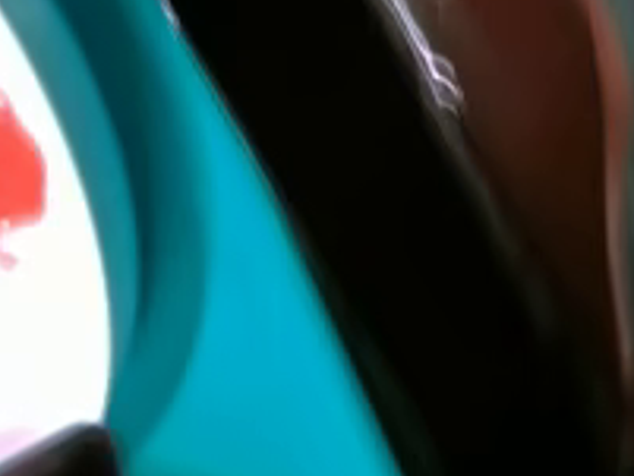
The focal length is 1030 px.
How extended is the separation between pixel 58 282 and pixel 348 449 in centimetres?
6.5

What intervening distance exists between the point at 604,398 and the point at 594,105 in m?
0.052

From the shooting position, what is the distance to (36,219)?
215 mm

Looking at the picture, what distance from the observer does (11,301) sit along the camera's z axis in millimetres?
230

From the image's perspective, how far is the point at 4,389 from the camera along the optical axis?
244 millimetres

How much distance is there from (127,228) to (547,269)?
3.22 inches

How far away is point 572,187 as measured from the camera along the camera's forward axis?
0.522 feet

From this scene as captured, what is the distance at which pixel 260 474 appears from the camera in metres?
0.223

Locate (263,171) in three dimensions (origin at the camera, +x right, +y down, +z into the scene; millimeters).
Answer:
(-6, -9, 143)

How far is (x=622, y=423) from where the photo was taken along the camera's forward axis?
0.561 ft

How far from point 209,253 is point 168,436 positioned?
4.7 centimetres

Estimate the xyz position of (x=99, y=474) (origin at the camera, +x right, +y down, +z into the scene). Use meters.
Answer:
(-0.018, 0.020, 0.101)

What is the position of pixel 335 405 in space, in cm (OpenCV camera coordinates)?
(0.5, 3.1, 20.4)

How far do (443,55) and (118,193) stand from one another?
0.071m

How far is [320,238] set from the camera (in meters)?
0.145

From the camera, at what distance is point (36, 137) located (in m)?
0.205

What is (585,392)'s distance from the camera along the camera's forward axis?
17.2cm
